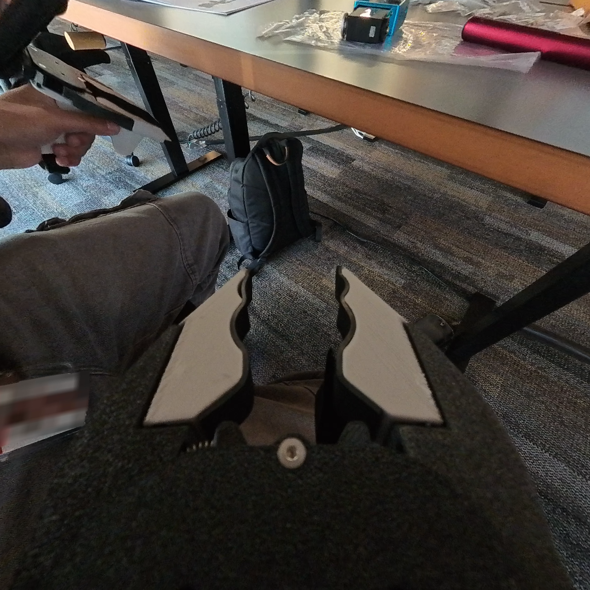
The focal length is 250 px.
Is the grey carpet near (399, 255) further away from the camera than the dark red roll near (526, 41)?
Yes
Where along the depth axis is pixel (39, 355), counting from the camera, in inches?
About 10.1 inches
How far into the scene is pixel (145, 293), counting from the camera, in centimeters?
About 36.5 centimeters
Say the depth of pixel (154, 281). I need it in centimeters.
About 37.5 centimeters
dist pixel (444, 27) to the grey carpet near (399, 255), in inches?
About 33.6 inches
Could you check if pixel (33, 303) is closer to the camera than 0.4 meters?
Yes
